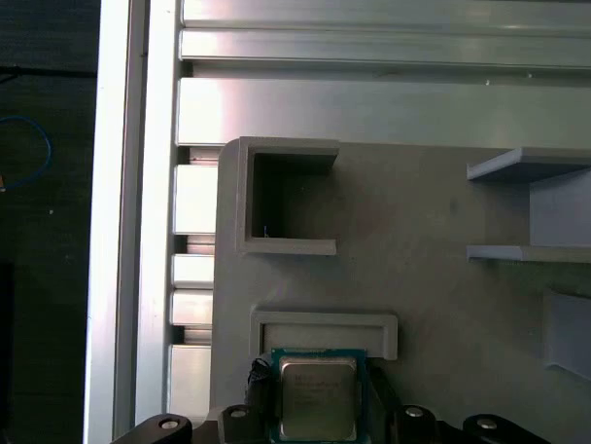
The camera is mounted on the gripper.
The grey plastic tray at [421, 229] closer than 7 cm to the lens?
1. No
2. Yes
1
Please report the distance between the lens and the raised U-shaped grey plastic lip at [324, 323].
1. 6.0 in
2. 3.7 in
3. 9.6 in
1
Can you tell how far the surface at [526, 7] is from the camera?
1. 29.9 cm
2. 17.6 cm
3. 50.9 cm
2
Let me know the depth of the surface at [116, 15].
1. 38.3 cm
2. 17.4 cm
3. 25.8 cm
2
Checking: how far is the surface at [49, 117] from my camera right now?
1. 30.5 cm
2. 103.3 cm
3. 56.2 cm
2
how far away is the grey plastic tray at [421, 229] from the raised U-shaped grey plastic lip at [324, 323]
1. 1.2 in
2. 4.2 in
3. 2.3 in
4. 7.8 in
3
